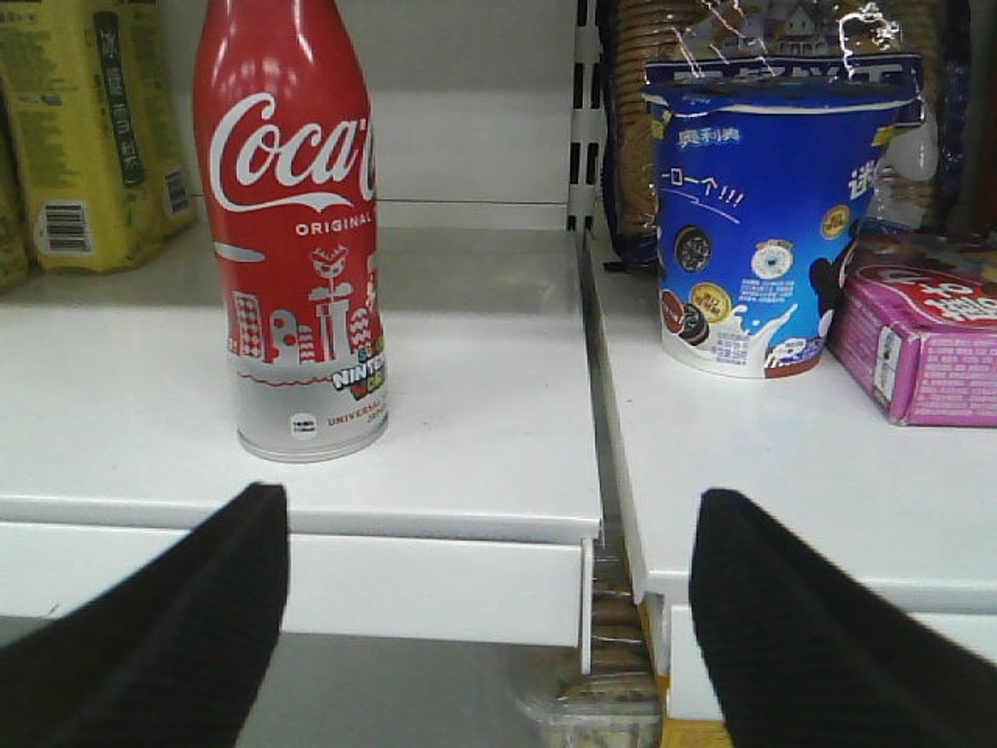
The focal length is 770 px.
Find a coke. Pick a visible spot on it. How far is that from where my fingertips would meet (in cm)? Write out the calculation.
Where the fingertips would meet: at (497, 541), depth ≈ 12.0 cm
Coke: at (282, 105), depth ≈ 21.0 cm
Forward = object depth − fingertip depth = 21.0 − 12.0 = 9.0 cm
Right of the fingertips ≈ -5.8 cm
Down from the fingertips ≈ -9.7 cm
Distance = √(forward² + right² + down²) = √(9.0² + (-5.8)² + (-9.7)²) = 14.4 cm
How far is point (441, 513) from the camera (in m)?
0.228
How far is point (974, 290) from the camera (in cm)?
30.1
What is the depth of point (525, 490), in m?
0.239
